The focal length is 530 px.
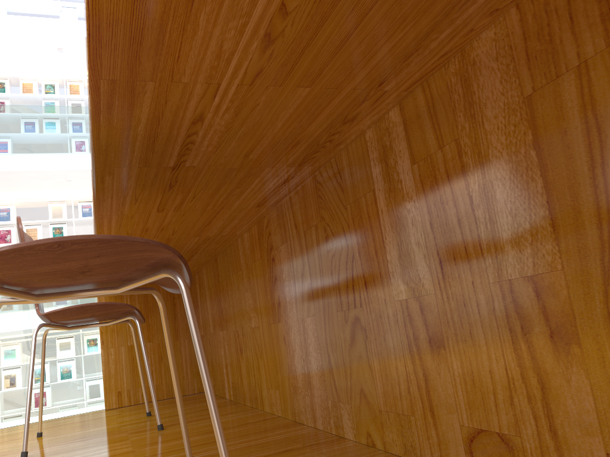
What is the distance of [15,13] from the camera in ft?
35.7

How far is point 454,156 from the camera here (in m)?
0.71

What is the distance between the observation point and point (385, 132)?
34.3 inches

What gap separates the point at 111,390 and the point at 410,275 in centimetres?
196

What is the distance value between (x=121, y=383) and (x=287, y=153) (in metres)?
1.81

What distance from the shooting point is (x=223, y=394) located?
2169 millimetres

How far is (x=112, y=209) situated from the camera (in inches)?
46.9

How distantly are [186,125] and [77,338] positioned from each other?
1943 millimetres

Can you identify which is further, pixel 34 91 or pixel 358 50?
pixel 34 91

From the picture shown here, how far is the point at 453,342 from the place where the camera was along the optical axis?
0.74 meters

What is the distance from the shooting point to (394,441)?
2.98 feet

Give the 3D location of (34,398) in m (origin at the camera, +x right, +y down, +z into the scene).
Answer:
(-1.17, 0.74, 2.28)

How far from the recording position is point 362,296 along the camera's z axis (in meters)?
0.98

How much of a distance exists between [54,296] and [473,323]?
63 cm

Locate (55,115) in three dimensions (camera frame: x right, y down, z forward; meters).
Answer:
(-3.46, -1.57, 7.34)

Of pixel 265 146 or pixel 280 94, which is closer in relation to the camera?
pixel 280 94

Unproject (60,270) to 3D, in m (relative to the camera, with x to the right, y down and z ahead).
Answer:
(-0.34, 0.06, 0.72)

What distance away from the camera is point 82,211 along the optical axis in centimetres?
821

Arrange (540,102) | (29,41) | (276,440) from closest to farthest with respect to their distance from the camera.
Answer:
(540,102)
(276,440)
(29,41)

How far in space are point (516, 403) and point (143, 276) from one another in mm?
557

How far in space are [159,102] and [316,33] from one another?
242 mm

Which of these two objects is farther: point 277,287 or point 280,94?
point 277,287

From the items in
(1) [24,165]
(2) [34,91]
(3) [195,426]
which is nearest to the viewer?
(3) [195,426]
